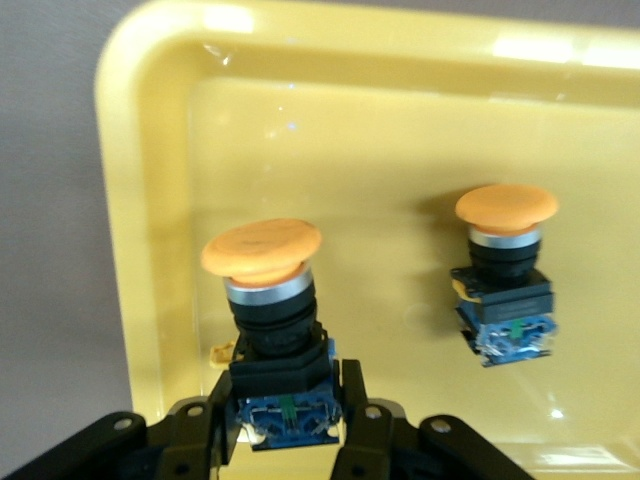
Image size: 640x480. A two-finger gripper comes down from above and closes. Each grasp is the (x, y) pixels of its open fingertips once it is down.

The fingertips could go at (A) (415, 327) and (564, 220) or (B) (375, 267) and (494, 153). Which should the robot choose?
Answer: A

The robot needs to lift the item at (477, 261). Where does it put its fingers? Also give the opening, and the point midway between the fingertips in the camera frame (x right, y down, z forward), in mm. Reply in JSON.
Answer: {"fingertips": [[425, 278], [547, 257]], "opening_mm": 61, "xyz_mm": [81, 13, 189]}

